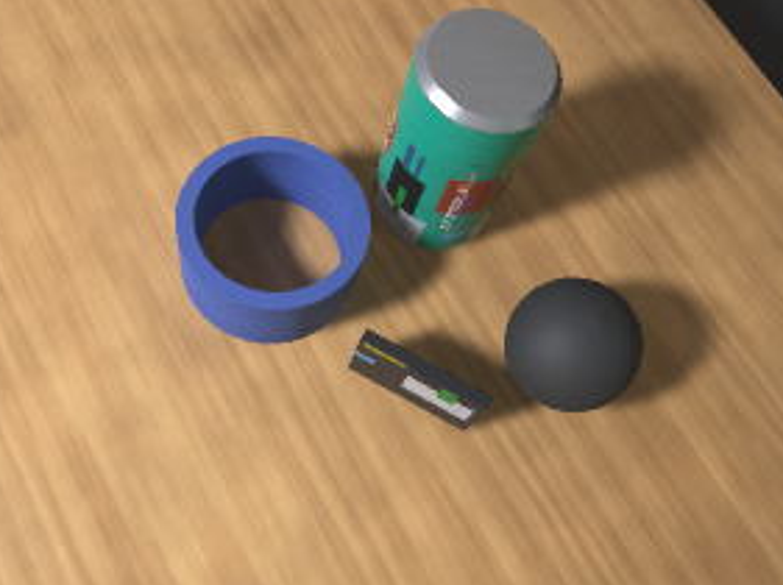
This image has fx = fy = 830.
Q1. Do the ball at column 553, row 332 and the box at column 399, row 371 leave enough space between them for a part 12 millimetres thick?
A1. yes

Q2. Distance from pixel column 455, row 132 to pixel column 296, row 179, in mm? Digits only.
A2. 108

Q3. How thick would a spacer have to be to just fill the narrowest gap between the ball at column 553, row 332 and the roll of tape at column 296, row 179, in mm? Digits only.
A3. 78

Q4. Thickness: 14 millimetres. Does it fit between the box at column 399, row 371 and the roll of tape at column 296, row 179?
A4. yes

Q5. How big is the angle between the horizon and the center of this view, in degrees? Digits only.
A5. 65

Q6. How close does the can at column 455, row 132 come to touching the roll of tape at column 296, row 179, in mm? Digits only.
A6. 19

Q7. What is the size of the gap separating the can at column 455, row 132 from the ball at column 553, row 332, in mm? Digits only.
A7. 47

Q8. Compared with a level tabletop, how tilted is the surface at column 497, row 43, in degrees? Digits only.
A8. 0

